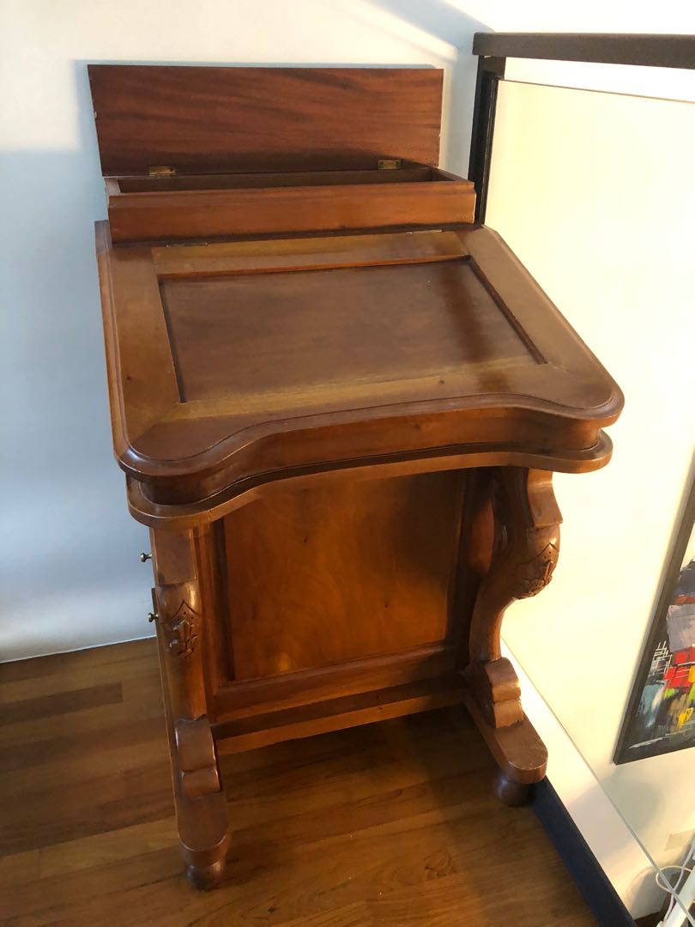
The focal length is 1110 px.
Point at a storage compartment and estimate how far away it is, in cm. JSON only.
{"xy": [285, 204], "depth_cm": 142.0}
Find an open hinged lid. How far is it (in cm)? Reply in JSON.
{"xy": [273, 151], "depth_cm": 162.1}
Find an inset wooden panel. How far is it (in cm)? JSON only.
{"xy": [333, 328], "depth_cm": 132.4}
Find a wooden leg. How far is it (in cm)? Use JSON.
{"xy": [187, 710], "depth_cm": 148.7}
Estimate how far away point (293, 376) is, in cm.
125.7
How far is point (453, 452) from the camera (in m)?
1.287
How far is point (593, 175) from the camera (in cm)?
183.0
